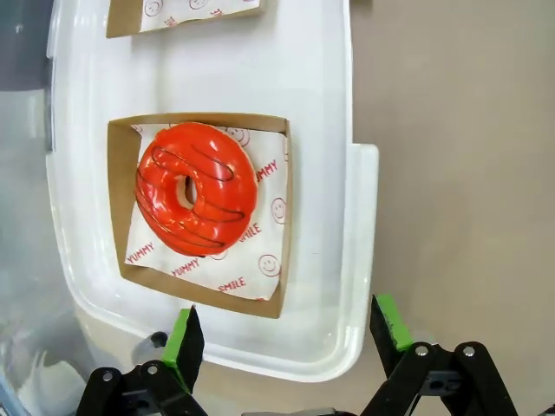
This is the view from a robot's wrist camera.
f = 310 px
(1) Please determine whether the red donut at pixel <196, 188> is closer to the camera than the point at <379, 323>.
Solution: No
